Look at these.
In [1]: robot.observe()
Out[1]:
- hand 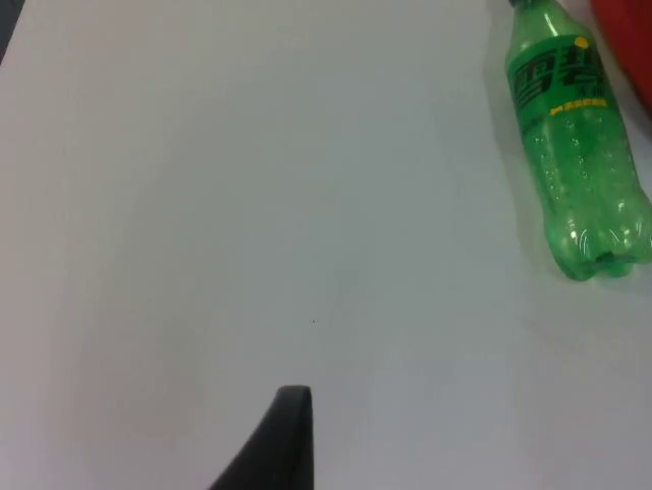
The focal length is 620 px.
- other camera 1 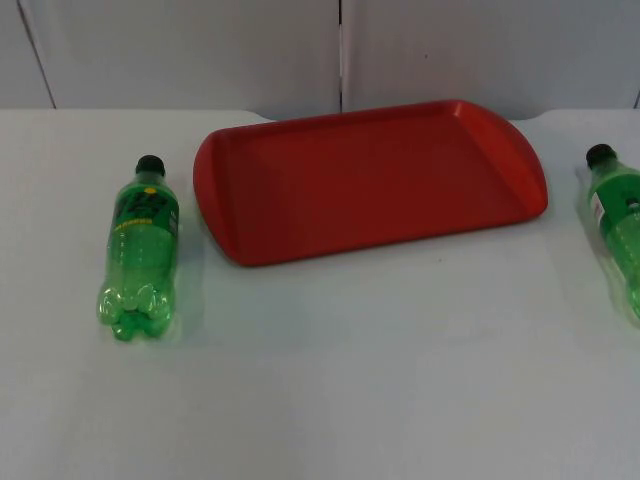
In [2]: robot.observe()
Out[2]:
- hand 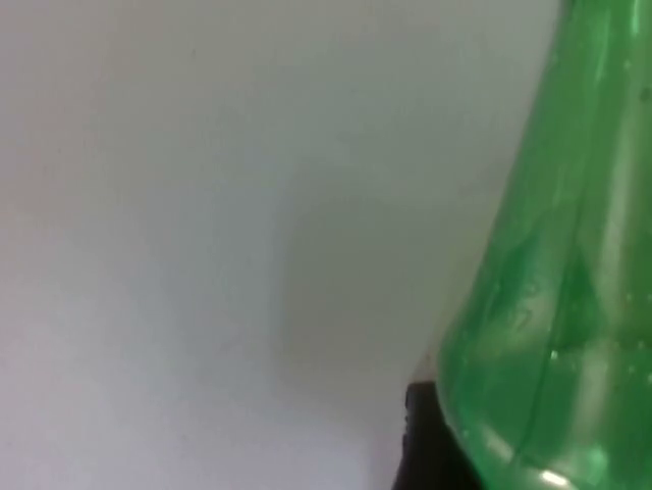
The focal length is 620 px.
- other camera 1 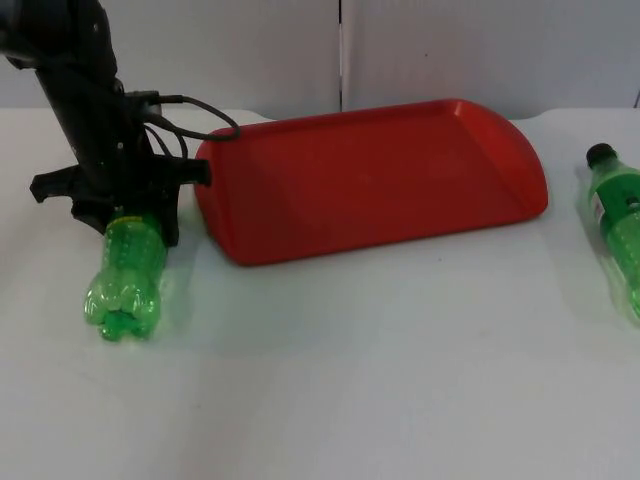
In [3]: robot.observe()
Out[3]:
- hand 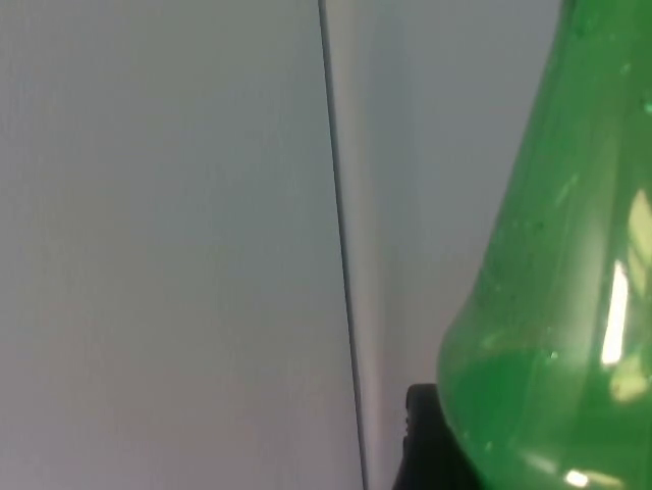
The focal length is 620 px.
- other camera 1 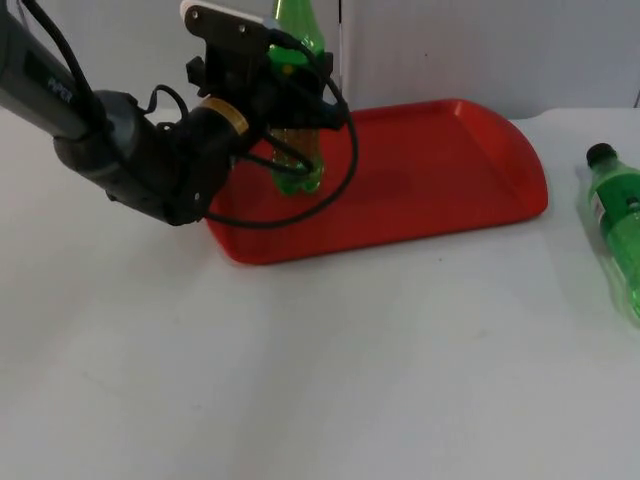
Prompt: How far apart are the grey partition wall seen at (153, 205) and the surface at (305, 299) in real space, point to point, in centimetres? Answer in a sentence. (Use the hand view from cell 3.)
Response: The estimated distance from the surface at (305, 299) to the grey partition wall seen at (153, 205) is 7.7 cm.

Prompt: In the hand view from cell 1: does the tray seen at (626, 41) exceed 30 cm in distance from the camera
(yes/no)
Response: Yes.

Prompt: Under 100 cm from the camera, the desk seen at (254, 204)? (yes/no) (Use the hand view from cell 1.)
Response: Yes.

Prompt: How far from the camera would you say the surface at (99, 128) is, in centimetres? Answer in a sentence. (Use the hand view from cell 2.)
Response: Measured from the camera, the surface at (99, 128) is 10.8 cm away.

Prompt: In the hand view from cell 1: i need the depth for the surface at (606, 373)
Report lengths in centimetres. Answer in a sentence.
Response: Relative to the camera, the surface at (606, 373) sits at a depth of 38.4 cm.

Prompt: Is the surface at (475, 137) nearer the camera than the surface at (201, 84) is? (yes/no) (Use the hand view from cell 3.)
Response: No.

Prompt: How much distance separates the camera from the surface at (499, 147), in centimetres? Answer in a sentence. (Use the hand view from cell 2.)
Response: The z-distance from the camera to the surface at (499, 147) is 11.3 cm.

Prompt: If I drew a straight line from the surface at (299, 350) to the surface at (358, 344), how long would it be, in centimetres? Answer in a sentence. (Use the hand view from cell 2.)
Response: The segment joining the surface at (299, 350) and the surface at (358, 344) has a length of 1.2 cm.

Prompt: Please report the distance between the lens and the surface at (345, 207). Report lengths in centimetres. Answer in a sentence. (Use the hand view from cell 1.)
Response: The surface at (345, 207) is at a depth of 43.3 cm.

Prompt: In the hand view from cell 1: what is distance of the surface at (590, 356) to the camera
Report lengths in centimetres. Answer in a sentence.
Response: In camera coordinates, the surface at (590, 356) has a depth of 38.8 cm.

